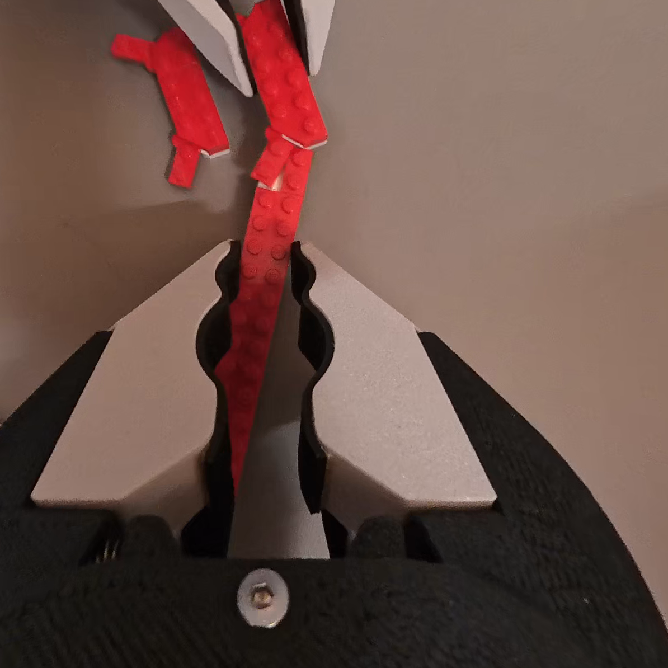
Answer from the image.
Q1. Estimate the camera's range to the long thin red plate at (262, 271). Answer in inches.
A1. 5.8

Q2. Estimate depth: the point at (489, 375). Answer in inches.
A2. 6.8

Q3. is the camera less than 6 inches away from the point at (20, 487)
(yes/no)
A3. Yes

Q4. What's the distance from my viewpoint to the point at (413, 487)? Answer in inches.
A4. 2.8

